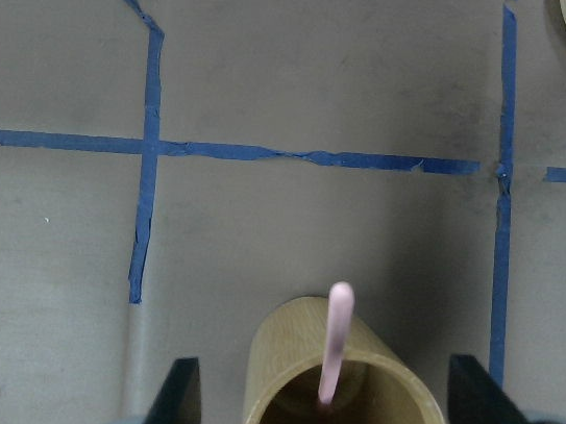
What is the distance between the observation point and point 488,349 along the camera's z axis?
1.045 ft

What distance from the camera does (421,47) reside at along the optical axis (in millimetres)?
320

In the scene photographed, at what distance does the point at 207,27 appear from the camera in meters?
0.32

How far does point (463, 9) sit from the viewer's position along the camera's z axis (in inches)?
12.63

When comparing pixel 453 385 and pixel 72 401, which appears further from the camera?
pixel 72 401

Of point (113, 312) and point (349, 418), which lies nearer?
point (349, 418)

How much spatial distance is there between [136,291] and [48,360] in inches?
2.75

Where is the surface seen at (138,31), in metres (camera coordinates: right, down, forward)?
(-0.095, -0.119, 0.315)

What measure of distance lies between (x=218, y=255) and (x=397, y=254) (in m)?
0.12

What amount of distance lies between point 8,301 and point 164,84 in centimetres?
17.0

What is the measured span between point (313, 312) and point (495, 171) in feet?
0.52

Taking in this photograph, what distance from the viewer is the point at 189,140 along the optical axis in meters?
0.32

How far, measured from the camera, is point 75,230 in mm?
312

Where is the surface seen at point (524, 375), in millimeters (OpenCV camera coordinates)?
(160, 108, 319)

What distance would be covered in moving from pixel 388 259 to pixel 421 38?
151mm

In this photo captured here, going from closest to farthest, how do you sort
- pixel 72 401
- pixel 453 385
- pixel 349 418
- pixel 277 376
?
pixel 453 385 → pixel 277 376 → pixel 349 418 → pixel 72 401

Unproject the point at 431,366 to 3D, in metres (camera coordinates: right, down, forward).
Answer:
(0.097, 0.101, 0.317)

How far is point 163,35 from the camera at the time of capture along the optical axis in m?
0.32

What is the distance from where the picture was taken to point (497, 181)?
1.050 ft

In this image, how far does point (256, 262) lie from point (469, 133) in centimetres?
16.6

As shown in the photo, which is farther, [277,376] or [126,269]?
[126,269]

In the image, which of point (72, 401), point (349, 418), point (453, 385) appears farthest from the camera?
point (72, 401)

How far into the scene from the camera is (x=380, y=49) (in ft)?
1.05
